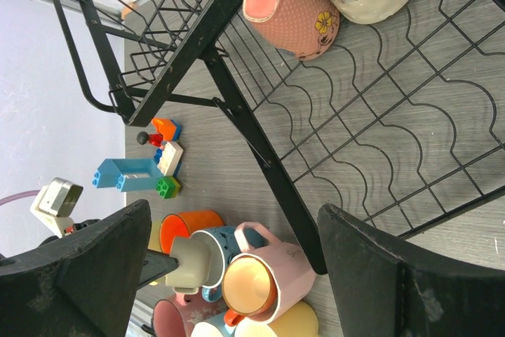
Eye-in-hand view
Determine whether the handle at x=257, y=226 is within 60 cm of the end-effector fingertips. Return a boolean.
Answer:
true
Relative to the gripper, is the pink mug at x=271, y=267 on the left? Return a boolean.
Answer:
false
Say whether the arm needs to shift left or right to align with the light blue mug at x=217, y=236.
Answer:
left
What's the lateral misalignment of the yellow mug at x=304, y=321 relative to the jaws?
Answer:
8.8 cm to the right
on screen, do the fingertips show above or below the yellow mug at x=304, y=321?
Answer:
above
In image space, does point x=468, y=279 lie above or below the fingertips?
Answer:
below
